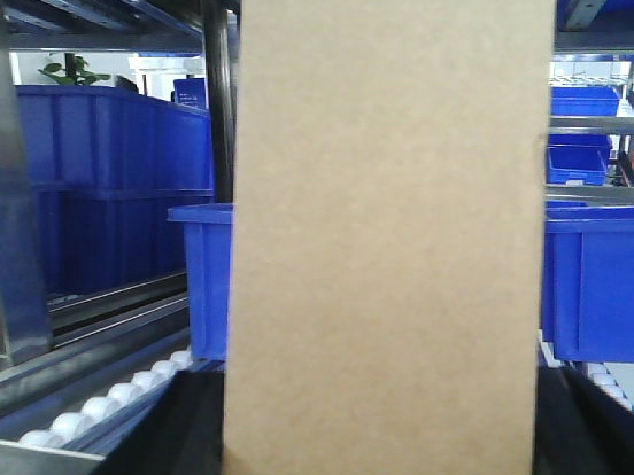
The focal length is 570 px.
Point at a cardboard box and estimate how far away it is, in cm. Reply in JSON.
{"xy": [385, 271], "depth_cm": 8.5}
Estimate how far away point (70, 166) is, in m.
0.876
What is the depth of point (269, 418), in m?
0.088
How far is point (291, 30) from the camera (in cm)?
8.7
